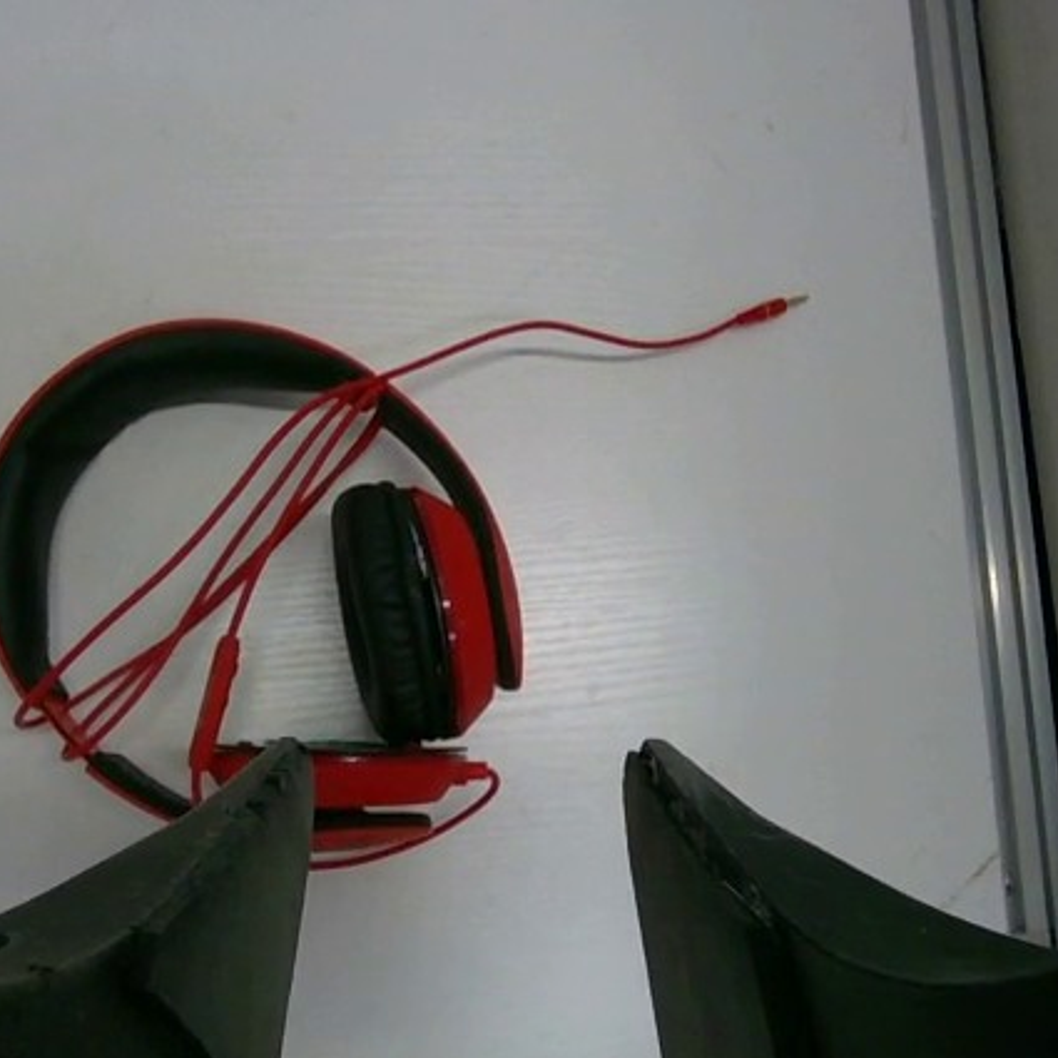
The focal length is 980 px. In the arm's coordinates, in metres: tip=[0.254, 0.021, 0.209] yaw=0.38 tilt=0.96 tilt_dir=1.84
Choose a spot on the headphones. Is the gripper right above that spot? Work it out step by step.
Headphones: at (431, 621)
Going straight down, the gripper lands at: (397, 734)
Offset right in the image ~ 0.009 m
Offset up in the image ~ 0.034 m
Image right, in the arm's axes = (cos(yaw), sin(yaw)) = (cos(0.38), sin(0.38)) = (0.929, 0.371)
Image up, in the arm's axes = (-sin(yaw), cos(yaw)) = (-0.371, 0.929)
Move = offset right * image right + offset up * image up = 0.009 * (0.929, 0.371) + 0.034 * (-0.371, 0.929) = (-0.004, 0.035) m
Goal = tip + move = (0.254, 0.021) + (-0.004, 0.035) = (0.250, 0.056) m
Length of the move = sqrt((-0.004)**2 + 0.035**2) = 0.035 m
Lined up (within 0.02 m)? 0.035 >= 0.02, so no
